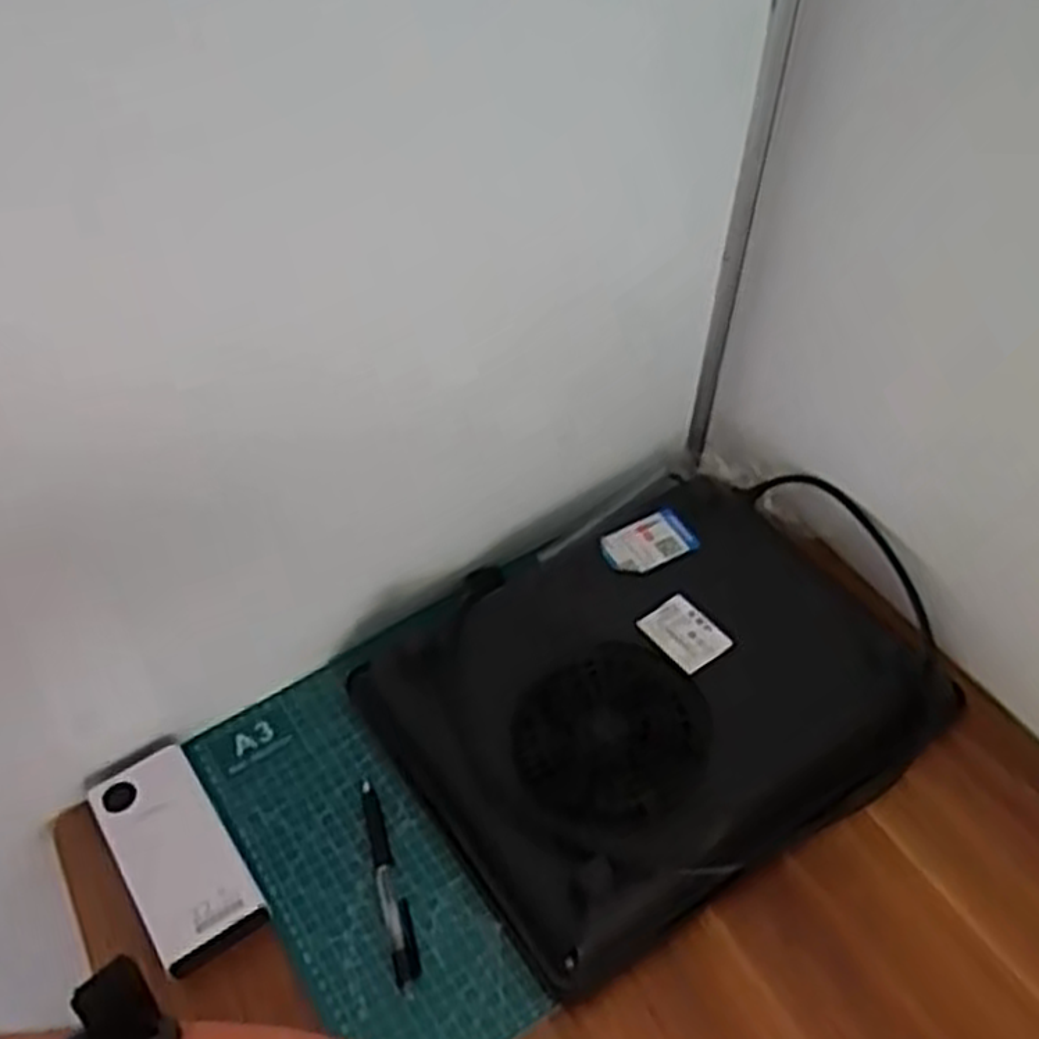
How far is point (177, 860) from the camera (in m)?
0.677
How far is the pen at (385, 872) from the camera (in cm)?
67.6
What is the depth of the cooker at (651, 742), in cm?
74.6
